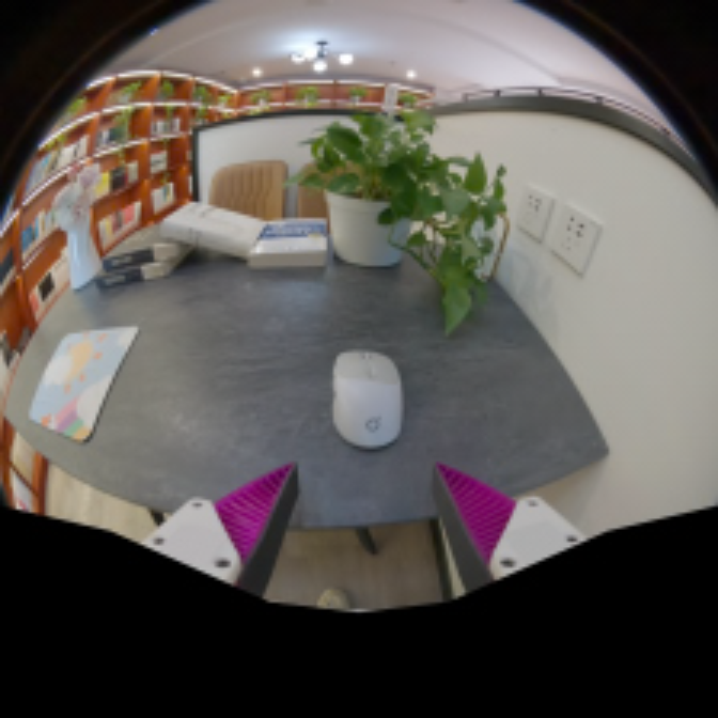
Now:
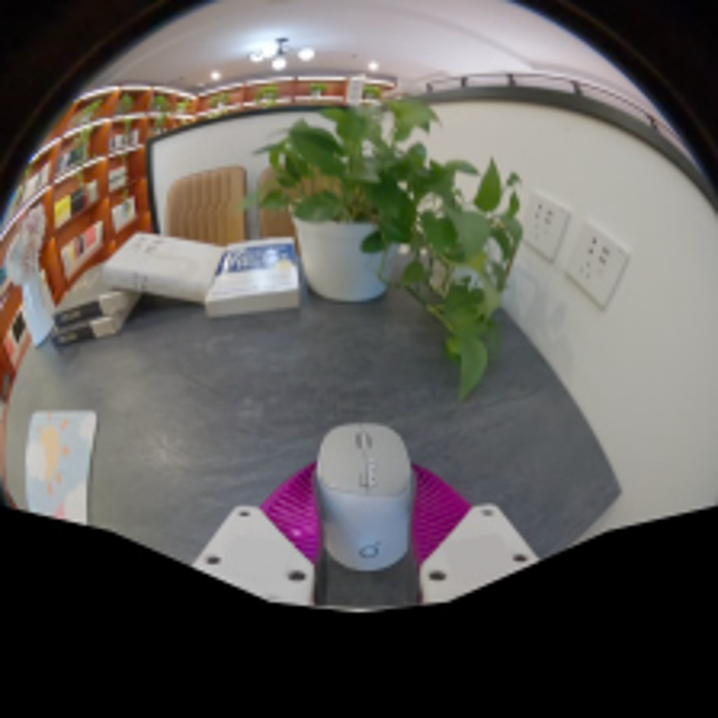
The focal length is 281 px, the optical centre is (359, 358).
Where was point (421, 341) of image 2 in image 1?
[421, 297]
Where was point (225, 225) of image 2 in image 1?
[265, 211]
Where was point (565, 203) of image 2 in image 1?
[551, 191]
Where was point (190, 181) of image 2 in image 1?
[234, 170]
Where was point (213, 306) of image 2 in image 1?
[254, 258]
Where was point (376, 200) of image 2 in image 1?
[390, 183]
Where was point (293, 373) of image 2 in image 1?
[313, 306]
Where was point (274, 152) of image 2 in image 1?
[314, 144]
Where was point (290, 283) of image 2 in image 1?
[319, 247]
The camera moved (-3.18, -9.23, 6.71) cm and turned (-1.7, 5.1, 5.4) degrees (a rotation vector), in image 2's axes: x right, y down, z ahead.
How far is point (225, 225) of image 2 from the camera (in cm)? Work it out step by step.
Same point in image 1: (265, 211)
Lens distortion: too large to triangulate
Depth by eye ~ 104.5 cm
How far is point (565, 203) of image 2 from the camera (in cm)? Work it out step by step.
Same point in image 1: (551, 191)
Lens distortion: too large to triangulate
Depth by eye ~ 26.2 cm
